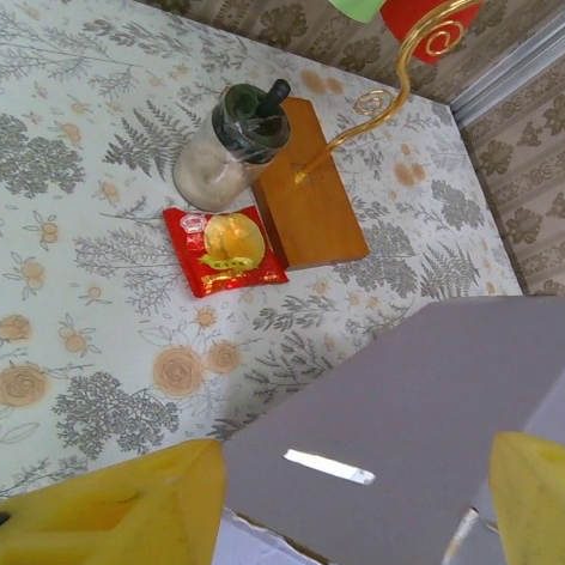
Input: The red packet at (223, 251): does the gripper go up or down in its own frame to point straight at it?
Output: Down.
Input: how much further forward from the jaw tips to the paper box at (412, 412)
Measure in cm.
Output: 11.1 centimetres.
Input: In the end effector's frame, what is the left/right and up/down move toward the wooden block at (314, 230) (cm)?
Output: Left by 4.1 centimetres, then down by 9.3 centimetres.
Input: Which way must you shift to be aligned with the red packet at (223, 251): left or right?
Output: Left.
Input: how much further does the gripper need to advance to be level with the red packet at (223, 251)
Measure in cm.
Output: 32.9 centimetres.
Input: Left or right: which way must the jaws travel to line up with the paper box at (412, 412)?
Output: Right.
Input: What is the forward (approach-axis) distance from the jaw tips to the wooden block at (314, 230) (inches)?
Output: 16.3 inches.
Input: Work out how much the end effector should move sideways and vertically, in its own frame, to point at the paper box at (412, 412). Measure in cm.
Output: Right by 2.9 centimetres, then down by 8.4 centimetres.
